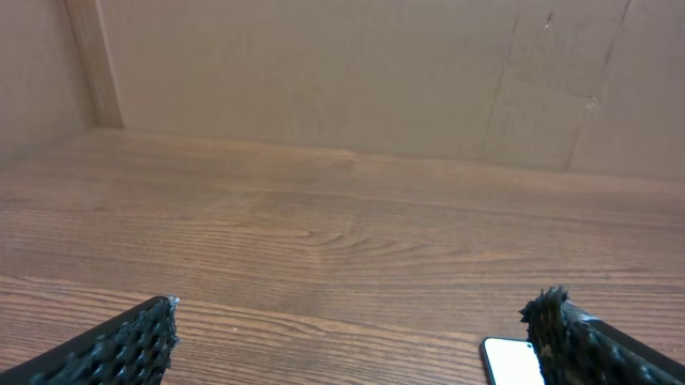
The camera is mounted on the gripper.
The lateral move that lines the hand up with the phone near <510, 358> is 5.3 in right.
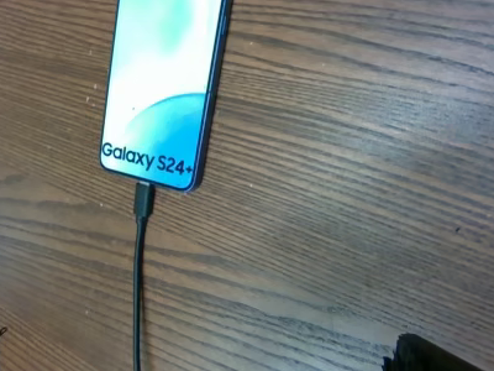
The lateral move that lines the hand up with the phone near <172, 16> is 0.7 in left.
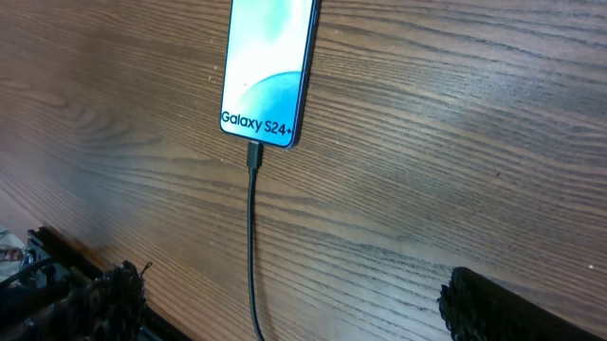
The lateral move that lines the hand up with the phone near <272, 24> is 0.9 in left.
